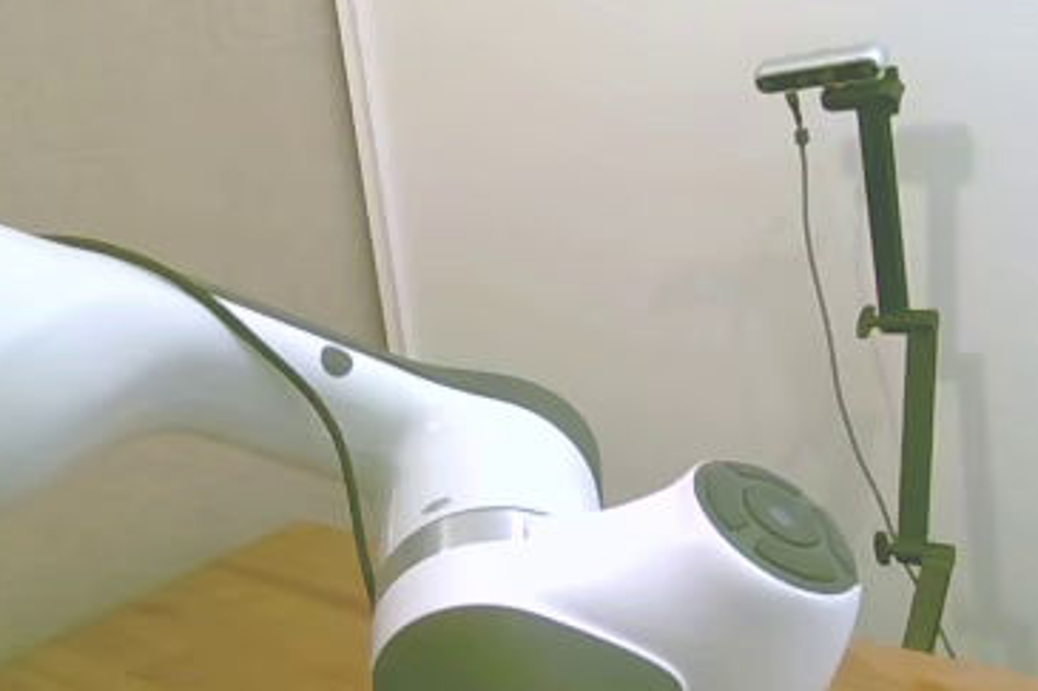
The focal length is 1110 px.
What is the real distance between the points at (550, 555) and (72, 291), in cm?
18.4
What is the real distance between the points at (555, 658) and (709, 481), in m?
0.084
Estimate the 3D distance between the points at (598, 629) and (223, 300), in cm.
19.4
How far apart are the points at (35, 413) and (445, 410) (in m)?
0.175
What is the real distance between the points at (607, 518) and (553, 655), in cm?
5.4
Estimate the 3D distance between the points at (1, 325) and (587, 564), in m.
0.205
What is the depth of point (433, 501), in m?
0.427
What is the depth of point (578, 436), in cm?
48.3
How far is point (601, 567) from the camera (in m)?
0.385
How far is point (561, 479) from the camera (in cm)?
44.3
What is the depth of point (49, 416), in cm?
35.0
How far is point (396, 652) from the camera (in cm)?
38.6
